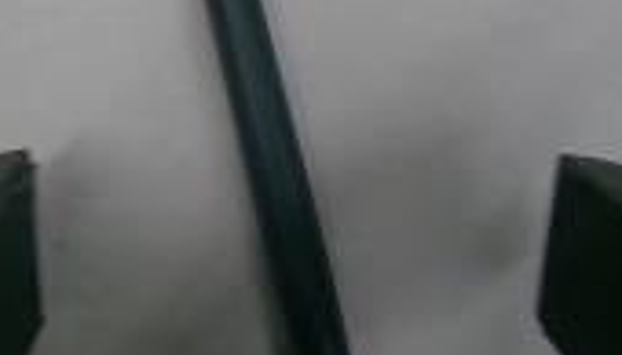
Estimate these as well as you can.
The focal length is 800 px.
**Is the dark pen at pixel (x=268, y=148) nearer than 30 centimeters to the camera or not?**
yes

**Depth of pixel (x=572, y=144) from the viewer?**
11.7 centimeters

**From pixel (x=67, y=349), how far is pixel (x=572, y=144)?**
7.7 centimeters

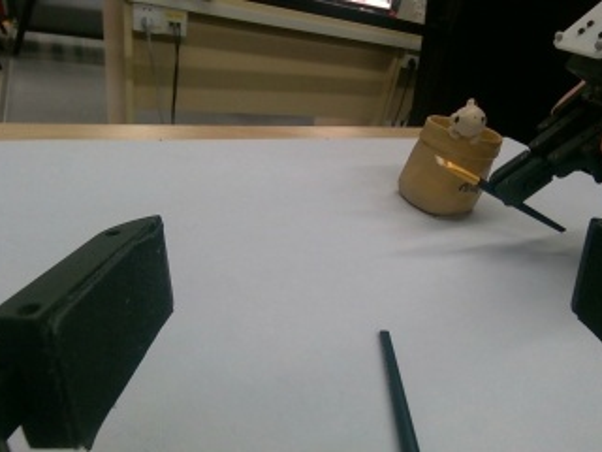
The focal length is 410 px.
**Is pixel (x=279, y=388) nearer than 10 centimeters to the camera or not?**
no

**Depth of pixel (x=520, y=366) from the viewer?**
22.7 centimeters

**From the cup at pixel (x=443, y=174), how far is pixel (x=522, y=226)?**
11.1 centimeters

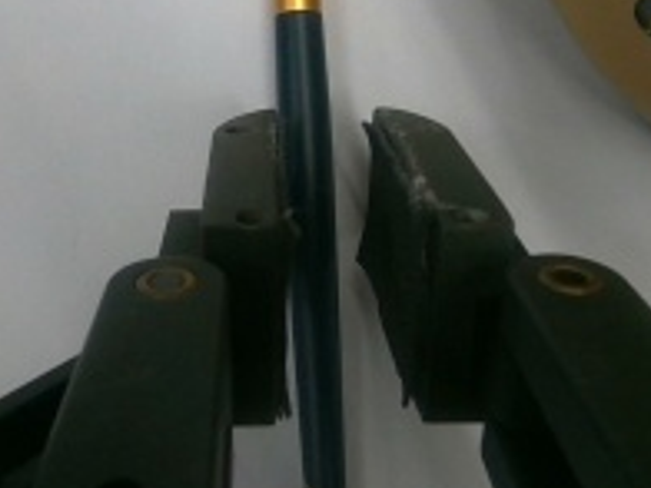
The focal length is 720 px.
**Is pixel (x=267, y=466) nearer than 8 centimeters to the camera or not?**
no

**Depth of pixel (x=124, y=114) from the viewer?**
11.3 centimeters

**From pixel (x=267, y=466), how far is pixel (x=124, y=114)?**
6.1 centimeters

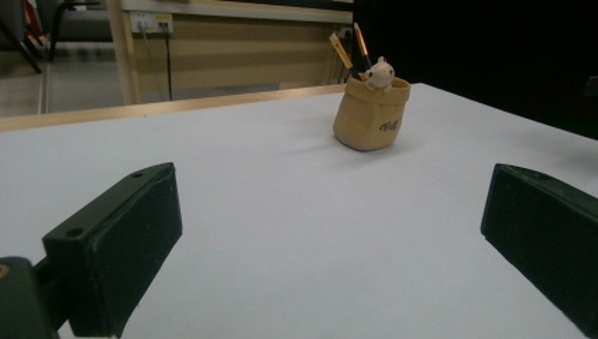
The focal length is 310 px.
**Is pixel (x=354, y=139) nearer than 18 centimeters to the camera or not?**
no

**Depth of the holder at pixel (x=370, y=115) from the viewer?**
34.7 centimeters

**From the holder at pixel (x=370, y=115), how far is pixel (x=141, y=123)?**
27.2 centimeters

